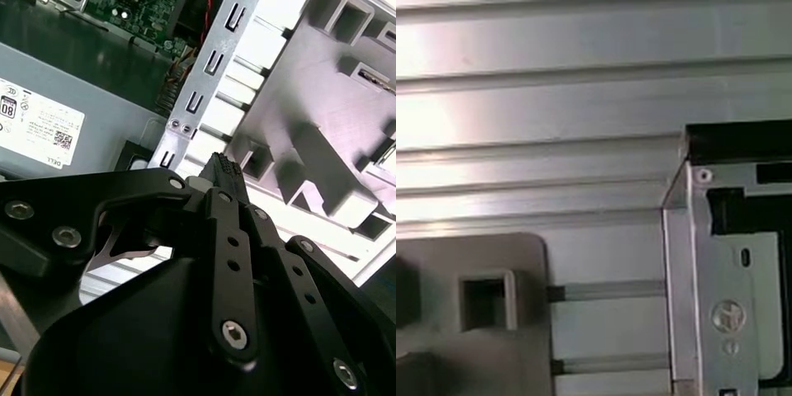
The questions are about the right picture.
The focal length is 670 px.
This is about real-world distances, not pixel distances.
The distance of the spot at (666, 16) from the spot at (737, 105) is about 0.06 m.
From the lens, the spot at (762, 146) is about 0.20 m away.
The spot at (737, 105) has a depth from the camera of 0.37 m.
